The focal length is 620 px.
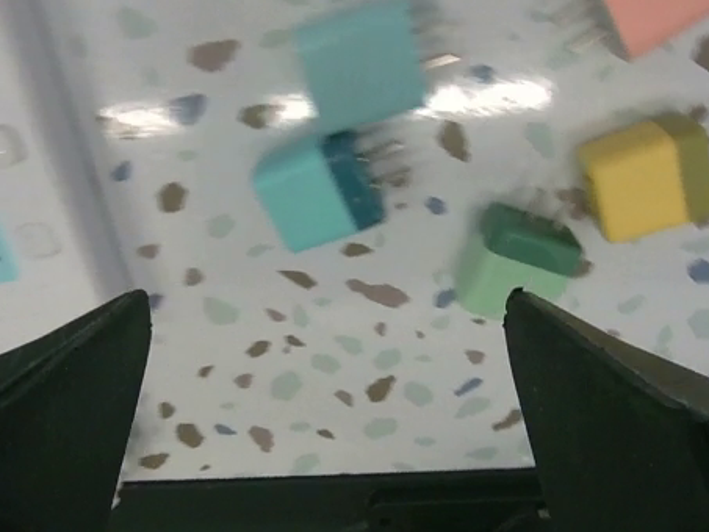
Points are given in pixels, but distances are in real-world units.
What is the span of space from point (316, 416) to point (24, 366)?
0.256 meters

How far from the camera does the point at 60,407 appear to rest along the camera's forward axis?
0.329ft

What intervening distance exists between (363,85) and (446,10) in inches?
1.89

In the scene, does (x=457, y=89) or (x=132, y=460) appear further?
(x=132, y=460)

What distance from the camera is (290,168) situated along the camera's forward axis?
0.241m

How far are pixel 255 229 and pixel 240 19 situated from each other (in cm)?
9.2

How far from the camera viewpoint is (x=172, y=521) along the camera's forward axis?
1.235ft

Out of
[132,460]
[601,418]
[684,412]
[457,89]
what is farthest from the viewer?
[132,460]

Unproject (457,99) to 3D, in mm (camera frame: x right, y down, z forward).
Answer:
(43, -69, 252)

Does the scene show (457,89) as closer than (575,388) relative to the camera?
No

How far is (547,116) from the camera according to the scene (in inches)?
10.10

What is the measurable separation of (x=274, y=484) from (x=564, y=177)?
0.235 m

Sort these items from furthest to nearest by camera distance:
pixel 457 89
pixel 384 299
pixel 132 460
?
pixel 132 460, pixel 384 299, pixel 457 89

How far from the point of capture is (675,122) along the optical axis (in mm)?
246

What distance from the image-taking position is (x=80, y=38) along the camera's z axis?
23.7cm

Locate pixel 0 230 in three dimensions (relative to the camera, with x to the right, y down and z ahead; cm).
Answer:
(-14.6, -1.4, 24.7)

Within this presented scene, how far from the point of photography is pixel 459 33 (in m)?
0.239

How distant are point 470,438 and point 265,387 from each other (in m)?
0.118

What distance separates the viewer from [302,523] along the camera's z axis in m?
0.378

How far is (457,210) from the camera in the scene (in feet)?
0.913

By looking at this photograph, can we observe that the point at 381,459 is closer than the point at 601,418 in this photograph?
No

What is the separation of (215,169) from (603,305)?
197 mm

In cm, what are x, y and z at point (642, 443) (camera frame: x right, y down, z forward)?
(3.9, 2.4, 8.7)
